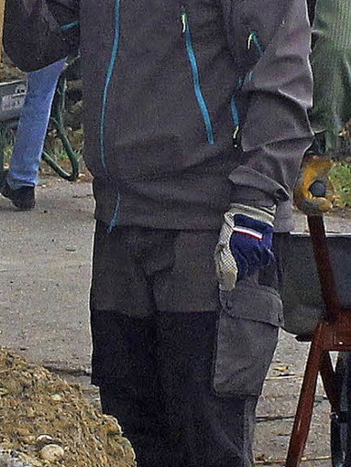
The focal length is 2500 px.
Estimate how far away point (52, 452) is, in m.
4.843
